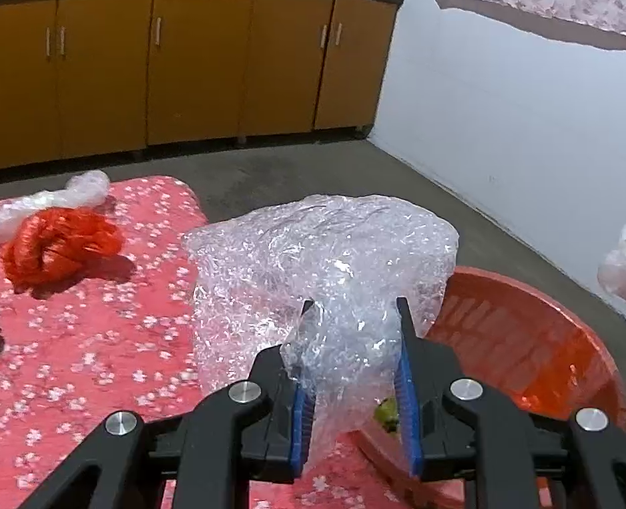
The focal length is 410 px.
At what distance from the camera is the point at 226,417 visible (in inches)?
2.92

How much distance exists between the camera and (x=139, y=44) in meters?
1.297

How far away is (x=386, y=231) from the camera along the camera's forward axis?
12.9 centimetres

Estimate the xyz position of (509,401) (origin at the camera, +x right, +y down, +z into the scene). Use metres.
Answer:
(0.038, 0.030, 0.071)

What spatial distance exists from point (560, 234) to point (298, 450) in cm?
150.4

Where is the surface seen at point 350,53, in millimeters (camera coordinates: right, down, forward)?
(162, -930, 1752)

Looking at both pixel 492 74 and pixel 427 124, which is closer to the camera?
pixel 492 74

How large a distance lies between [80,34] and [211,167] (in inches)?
30.29

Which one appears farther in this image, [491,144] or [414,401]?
[491,144]

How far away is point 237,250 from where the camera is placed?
0.425 feet

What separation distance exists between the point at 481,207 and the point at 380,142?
703mm

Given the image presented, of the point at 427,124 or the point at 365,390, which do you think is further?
the point at 427,124

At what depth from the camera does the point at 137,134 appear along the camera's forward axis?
4.979 feet

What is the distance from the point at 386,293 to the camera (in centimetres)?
11.0

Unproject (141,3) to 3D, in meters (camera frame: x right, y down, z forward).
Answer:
(-0.658, -0.879, 1.203)

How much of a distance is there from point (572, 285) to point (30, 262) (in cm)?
149.9

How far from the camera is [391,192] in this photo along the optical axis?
1.668m

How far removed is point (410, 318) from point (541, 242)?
1.508 m

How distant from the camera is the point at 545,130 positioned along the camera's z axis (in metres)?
1.239

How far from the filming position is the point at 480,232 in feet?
4.881

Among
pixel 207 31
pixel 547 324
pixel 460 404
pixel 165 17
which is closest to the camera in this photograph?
pixel 460 404

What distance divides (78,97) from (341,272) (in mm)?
1597

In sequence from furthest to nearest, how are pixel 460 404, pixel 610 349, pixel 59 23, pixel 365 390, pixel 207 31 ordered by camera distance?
pixel 207 31
pixel 59 23
pixel 610 349
pixel 365 390
pixel 460 404
